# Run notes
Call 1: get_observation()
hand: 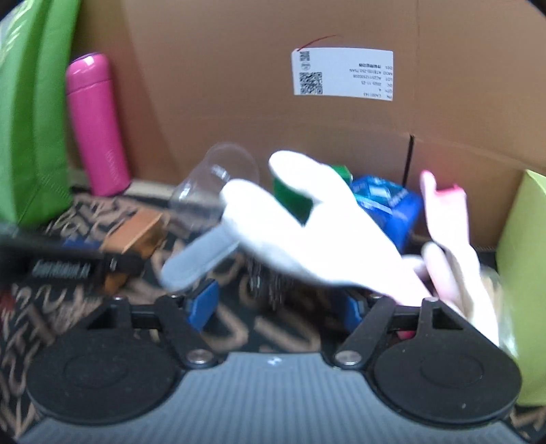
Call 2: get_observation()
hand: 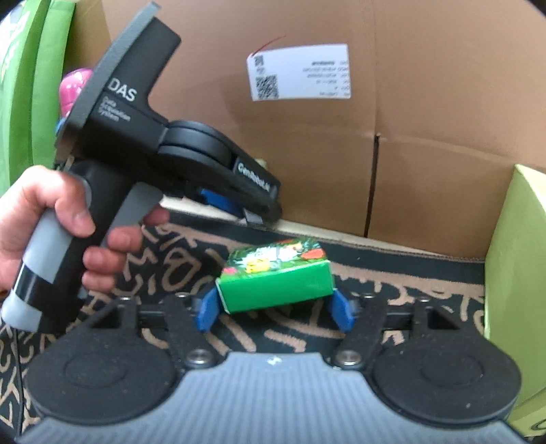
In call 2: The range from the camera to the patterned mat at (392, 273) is 17 cm.
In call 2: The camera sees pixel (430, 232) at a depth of 18 cm.
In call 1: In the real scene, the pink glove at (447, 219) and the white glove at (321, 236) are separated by 10 cm, point to point.
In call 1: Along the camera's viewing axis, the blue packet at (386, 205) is 16 cm out.
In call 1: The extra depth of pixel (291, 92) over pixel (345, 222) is 5 cm.
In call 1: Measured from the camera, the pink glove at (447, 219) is 15 cm away.
